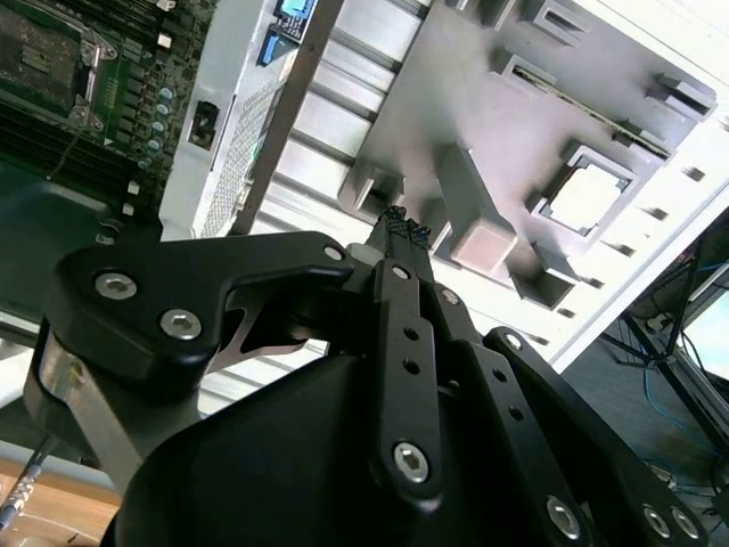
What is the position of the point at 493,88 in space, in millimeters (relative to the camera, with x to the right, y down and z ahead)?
(96, -134, 329)

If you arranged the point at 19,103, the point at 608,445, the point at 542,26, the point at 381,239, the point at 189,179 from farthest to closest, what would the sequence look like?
1. the point at 19,103
2. the point at 542,26
3. the point at 189,179
4. the point at 381,239
5. the point at 608,445

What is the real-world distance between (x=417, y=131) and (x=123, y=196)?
24.1 cm

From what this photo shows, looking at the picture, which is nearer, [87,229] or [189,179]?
[189,179]

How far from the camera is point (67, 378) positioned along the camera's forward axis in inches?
3.00

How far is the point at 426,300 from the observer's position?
124 mm

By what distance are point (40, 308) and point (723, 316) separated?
161.4cm

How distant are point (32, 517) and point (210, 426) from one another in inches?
43.57

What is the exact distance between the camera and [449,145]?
0.352 m

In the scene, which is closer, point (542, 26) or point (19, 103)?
point (542, 26)

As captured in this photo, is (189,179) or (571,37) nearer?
(189,179)

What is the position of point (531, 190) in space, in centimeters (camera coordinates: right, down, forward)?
(13.8, -6.6, 36.9)

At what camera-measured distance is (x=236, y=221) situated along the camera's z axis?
37.8 centimetres

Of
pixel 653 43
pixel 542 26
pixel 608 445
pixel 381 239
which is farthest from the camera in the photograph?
pixel 653 43

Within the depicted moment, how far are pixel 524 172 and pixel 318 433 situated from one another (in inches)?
13.32

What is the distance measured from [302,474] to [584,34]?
13.65 inches

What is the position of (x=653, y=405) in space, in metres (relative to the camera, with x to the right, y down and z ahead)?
(1.083, 0.499, 1.666)

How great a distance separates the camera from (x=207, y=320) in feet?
0.250

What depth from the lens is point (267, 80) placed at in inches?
9.46

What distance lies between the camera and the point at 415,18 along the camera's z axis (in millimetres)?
312

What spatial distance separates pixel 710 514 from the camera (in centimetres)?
190.4

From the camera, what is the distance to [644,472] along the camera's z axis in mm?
87

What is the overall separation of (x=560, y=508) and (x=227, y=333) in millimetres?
69
